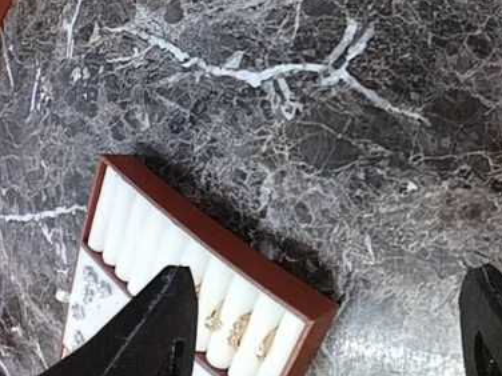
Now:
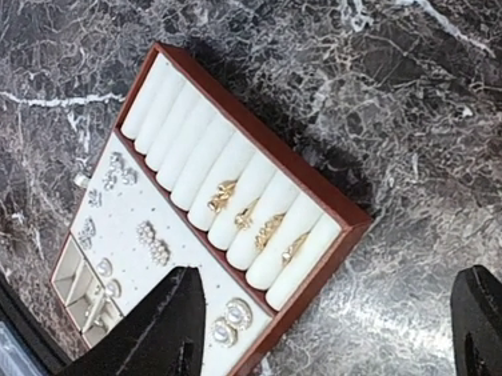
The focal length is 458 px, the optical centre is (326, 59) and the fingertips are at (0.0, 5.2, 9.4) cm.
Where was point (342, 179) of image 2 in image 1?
[301, 269]
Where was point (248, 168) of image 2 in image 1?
[208, 272]
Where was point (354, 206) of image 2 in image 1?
[317, 294]
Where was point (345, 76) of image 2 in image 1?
[285, 167]
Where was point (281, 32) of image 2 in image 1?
[217, 129]
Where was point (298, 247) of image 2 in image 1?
[269, 344]
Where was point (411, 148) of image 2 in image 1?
[363, 230]
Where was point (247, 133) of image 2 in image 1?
[198, 238]
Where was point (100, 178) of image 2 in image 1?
[79, 292]
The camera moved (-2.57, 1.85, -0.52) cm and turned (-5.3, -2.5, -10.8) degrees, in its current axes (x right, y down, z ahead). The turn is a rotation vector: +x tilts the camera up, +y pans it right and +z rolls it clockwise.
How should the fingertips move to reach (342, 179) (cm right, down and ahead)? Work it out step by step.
Same point in image 1: (301, 269)
Lens distortion: too large to triangulate
Depth by eye ≈ 20.6 cm
Right of the camera = (x - centre x) * depth / focal length = (342 - 326) * 20.6 / 458 = 0.7 cm
Down from the camera = (y - centre y) * depth / focal length = (179 - 59) * 20.6 / 458 = 5.4 cm
Offset = (right, down, depth) - fingertips = (0.7, 5.4, 20.6) - (0.0, 5.2, 9.4) = (0.7, 0.2, 11.2) cm
Between the fingers? no
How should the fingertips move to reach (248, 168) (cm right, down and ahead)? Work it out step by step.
Same point in image 1: (208, 272)
Lens distortion: too large to triangulate
Depth by eye ≈ 20.6 cm
Right of the camera ≈ -3.6 cm
Down from the camera ≈ 5.1 cm
Offset = (right, down, depth) - fingertips = (-3.6, 5.1, 20.6) - (0.0, 5.2, 9.4) = (-3.6, -0.1, 11.2) cm
Between the fingers? no
